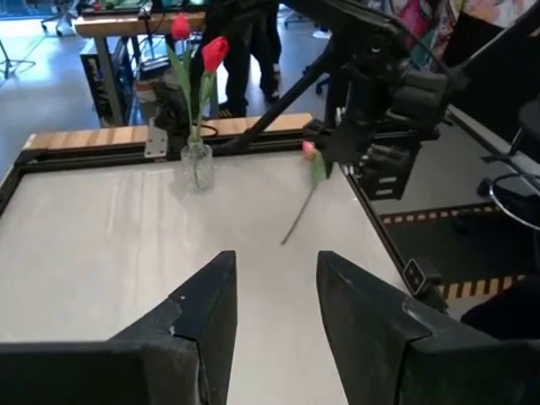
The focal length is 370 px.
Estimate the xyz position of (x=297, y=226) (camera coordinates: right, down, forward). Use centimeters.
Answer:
(5.0, 4.6, 69.1)

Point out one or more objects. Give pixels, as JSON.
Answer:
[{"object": "clear vase", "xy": [197, 165]}]

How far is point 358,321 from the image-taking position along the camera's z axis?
0.077 m

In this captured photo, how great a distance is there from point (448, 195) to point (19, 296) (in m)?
2.114

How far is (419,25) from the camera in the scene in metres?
2.893

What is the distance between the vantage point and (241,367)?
481mm

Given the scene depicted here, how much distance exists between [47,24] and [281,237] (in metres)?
4.739

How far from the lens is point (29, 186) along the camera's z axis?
2.467ft

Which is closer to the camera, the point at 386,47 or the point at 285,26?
the point at 386,47

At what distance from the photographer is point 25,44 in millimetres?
3812

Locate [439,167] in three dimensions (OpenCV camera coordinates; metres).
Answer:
(1.043, -0.219, 2.330)

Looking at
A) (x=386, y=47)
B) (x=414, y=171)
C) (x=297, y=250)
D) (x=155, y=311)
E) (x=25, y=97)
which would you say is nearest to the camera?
(x=155, y=311)

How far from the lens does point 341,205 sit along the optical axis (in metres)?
0.741

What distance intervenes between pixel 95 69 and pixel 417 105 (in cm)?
238.7

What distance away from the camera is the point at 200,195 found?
751mm

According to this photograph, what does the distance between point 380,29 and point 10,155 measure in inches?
98.67

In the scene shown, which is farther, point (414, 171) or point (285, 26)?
point (285, 26)

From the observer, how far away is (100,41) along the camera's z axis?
5.808 ft
